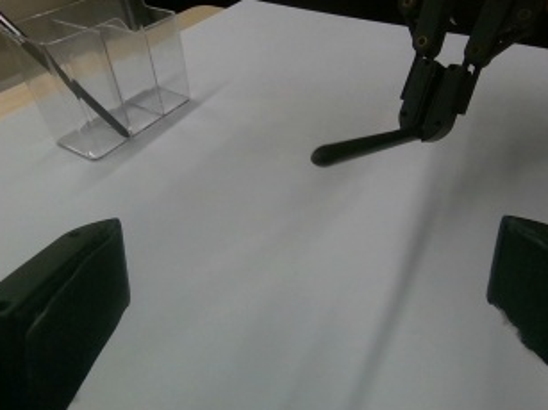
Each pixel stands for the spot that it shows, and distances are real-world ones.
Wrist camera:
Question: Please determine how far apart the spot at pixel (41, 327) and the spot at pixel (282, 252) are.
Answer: 0.200 meters

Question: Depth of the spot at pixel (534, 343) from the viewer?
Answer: 0.080 meters

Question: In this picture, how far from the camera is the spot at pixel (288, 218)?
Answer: 0.277 meters

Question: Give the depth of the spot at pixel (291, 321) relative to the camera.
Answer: 0.218 meters

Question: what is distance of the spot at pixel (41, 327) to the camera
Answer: 0.060 meters

